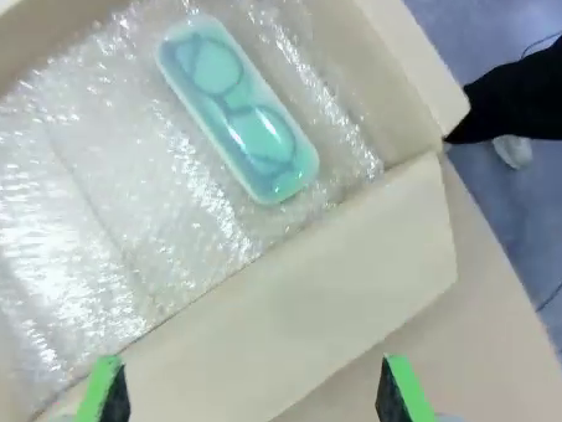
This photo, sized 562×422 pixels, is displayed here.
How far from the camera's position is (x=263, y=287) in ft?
0.868

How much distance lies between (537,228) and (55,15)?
1.545 meters

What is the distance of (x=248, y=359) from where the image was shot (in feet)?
0.930

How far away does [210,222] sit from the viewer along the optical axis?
352 mm

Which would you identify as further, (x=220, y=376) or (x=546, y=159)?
(x=546, y=159)

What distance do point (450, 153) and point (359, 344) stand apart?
3.900 feet

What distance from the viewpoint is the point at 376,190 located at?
0.279m

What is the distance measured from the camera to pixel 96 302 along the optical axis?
337 millimetres

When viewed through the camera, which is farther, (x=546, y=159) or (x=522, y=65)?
(x=546, y=159)

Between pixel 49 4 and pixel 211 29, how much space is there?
13.1cm

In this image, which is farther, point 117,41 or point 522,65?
point 522,65

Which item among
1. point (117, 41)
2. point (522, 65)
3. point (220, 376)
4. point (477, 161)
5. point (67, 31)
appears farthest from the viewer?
point (477, 161)

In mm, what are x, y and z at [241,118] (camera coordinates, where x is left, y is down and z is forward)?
(30, -70, 334)

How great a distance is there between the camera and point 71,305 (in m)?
0.333

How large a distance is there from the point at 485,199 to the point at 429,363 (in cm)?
115.4

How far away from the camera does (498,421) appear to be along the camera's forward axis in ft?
1.229

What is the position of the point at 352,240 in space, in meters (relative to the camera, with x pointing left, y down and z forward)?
(-0.045, 0.018, 0.276)

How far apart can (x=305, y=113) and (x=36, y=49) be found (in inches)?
8.95

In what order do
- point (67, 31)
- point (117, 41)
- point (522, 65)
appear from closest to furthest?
point (67, 31), point (117, 41), point (522, 65)

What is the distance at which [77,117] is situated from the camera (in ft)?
1.127

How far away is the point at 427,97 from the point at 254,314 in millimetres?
179

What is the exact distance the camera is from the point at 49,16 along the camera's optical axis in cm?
28.7

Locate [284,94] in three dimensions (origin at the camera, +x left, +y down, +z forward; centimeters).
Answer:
(-0.3, -9.4, 35.7)
